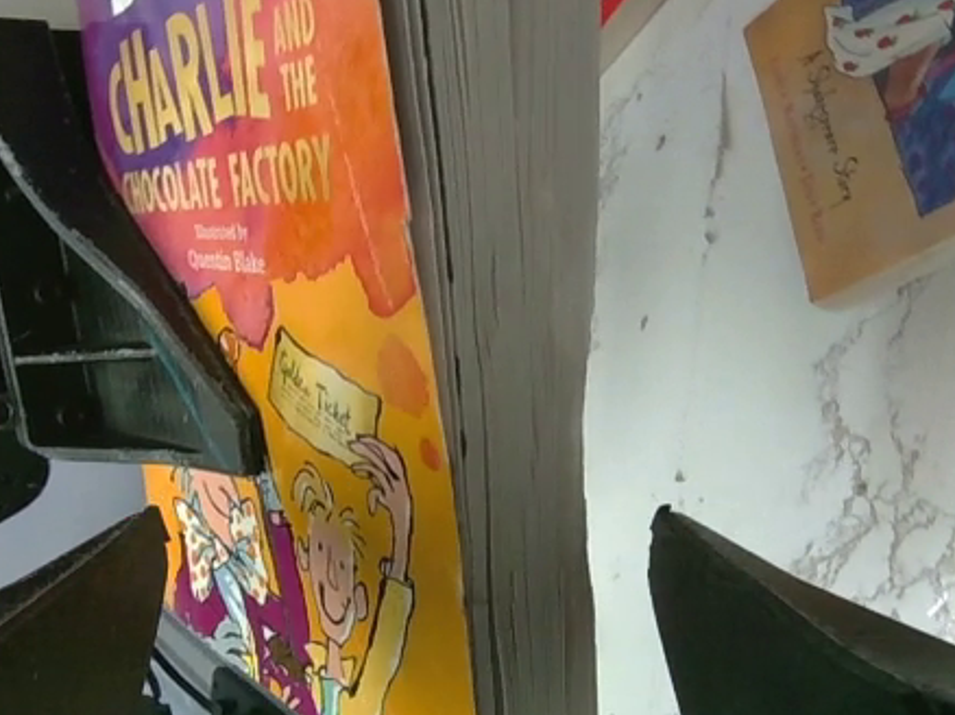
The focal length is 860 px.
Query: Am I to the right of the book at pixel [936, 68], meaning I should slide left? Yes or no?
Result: No.
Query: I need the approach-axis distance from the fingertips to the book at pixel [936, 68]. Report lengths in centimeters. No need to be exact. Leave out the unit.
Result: 17
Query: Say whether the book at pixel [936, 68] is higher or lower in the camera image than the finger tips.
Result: Higher.
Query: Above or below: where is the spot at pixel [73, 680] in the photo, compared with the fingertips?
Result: Below.
